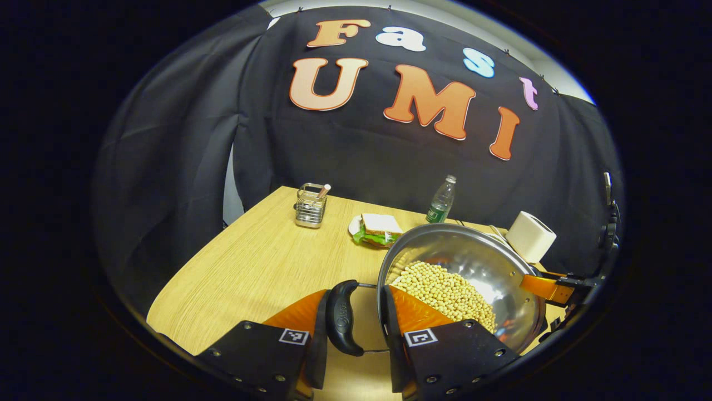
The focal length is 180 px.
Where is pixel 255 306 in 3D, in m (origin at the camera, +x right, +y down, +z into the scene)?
(-0.169, 0.194, 0.212)

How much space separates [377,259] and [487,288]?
0.273 m

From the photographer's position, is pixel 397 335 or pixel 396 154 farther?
pixel 396 154

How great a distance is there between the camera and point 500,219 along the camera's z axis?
0.729m

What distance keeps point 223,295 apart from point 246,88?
902 millimetres

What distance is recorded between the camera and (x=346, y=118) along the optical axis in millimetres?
659

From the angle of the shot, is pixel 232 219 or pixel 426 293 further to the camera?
pixel 232 219

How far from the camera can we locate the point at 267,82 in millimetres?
569

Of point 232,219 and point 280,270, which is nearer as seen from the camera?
point 280,270

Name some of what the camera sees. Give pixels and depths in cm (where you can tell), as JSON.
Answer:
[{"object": "steel pot", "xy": [479, 261], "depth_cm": 23.5}, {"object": "wire utensil holder", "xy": [310, 206]}, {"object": "plate", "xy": [354, 226], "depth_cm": 52.1}, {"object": "wooden table", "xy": [251, 268], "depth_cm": 28.8}]

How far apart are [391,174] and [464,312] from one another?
66.4cm

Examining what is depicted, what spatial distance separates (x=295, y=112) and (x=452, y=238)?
0.788 metres

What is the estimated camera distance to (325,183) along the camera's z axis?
811 mm

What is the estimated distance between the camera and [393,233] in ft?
1.525

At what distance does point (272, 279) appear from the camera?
281mm

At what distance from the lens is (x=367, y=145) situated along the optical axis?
2.309 feet

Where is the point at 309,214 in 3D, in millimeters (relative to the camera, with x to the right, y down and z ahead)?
(-127, 36, 466)

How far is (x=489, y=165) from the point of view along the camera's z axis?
63.2 centimetres
